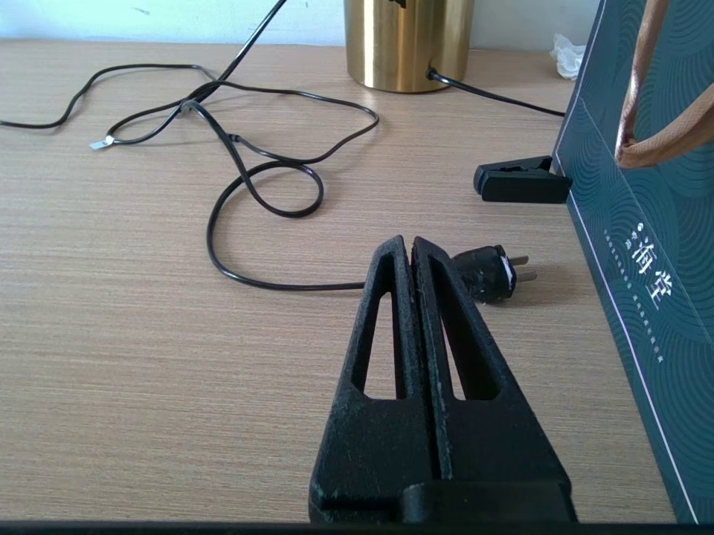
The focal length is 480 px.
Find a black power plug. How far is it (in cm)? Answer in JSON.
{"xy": [485, 273], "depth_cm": 26.6}
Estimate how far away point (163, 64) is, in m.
0.51
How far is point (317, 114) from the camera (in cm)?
43.1
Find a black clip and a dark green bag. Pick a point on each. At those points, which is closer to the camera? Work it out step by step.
Black clip: pixel (518, 182), depth: about 33.6 cm
Dark green bag: pixel (702, 281), depth: about 19.0 cm
Compare the depths: 19.0 < 33.6
Answer: dark green bag
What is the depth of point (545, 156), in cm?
38.6
